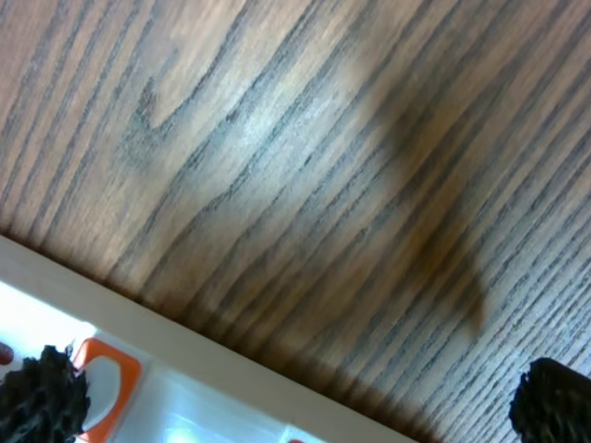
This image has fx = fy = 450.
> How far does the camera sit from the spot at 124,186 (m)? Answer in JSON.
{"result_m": 0.118}
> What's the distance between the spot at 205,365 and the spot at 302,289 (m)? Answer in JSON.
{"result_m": 0.030}
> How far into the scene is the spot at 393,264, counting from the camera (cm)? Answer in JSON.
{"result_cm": 11.2}
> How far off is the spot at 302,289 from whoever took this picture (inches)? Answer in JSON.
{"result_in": 4.6}
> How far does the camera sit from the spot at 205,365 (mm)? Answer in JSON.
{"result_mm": 112}
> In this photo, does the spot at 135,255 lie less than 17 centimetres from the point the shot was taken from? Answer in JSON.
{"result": true}
